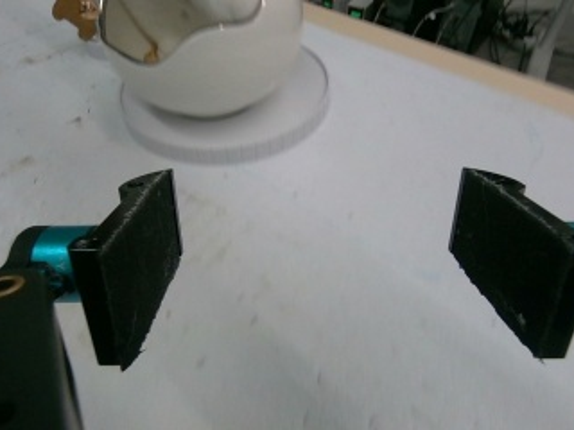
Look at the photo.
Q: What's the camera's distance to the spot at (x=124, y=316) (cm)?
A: Around 7.8 cm.
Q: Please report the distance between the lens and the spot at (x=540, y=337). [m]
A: About 0.079 m.
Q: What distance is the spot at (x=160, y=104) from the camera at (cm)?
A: The depth is 25.8 cm.
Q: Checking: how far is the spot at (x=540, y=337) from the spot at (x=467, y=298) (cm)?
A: I get 13.3 cm.
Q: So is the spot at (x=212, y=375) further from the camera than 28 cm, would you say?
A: nope
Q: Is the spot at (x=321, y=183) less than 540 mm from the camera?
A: yep
